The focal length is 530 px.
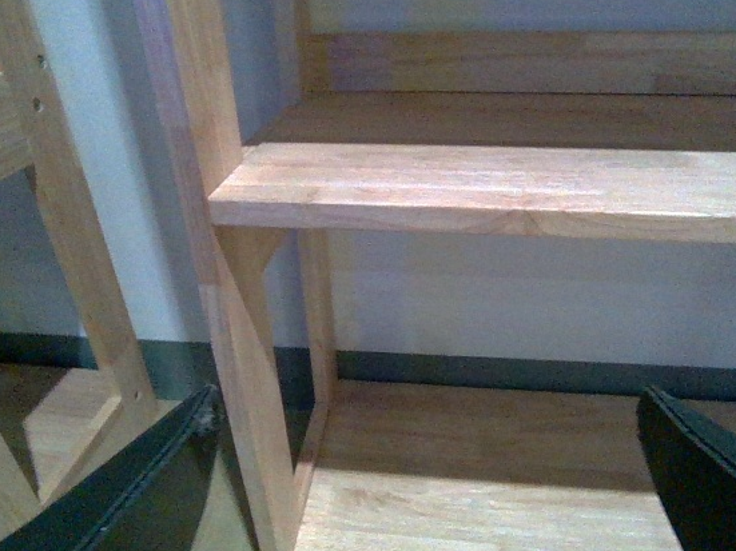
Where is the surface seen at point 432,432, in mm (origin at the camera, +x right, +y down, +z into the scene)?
(83, 204, 683)

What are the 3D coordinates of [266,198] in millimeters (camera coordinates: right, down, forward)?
(-59, -45, 313)

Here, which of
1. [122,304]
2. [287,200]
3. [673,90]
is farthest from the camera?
[122,304]

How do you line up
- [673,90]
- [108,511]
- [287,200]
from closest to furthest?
1. [108,511]
2. [287,200]
3. [673,90]

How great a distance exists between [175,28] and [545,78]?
0.37 metres

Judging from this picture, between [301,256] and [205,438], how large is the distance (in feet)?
1.80

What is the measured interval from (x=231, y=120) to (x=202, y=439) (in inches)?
11.53

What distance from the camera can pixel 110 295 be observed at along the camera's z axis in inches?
27.43

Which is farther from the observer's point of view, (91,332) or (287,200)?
(91,332)

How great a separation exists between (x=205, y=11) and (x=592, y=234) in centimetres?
25.1

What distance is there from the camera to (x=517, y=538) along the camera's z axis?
0.56m

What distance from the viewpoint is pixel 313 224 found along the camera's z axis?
313mm

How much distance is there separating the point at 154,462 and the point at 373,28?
54.7cm

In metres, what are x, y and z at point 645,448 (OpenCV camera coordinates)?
(0.052, 0.032, 0.096)

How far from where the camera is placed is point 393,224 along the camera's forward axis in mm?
306

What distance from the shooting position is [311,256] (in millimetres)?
632

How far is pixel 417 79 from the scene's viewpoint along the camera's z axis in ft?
1.76

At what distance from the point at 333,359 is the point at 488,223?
0.49m

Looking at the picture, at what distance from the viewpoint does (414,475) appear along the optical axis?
0.63m

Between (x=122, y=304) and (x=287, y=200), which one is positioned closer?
(x=287, y=200)

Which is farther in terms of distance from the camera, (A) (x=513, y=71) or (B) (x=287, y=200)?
(A) (x=513, y=71)

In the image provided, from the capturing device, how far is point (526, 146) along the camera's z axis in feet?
1.27

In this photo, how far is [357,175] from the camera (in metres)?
0.34
